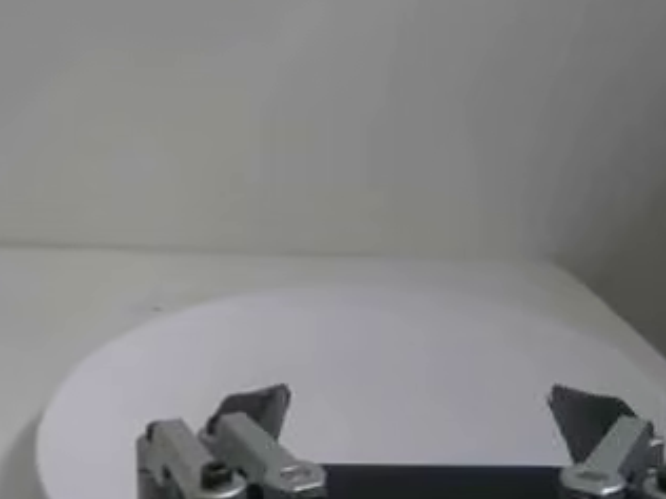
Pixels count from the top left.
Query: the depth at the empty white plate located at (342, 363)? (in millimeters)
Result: The empty white plate located at (342, 363) sits 435 millimeters from the camera.
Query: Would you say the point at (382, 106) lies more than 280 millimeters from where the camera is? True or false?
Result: True
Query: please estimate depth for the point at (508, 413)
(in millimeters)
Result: The camera sees the point at (508, 413) at a depth of 386 millimeters.
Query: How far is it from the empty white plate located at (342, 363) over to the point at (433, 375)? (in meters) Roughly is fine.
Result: The empty white plate located at (342, 363) and the point at (433, 375) are 0.06 meters apart.
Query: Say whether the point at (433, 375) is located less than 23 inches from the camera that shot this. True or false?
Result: True
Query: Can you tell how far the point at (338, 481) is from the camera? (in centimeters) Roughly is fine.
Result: In camera coordinates, the point at (338, 481) has a depth of 16 centimeters.
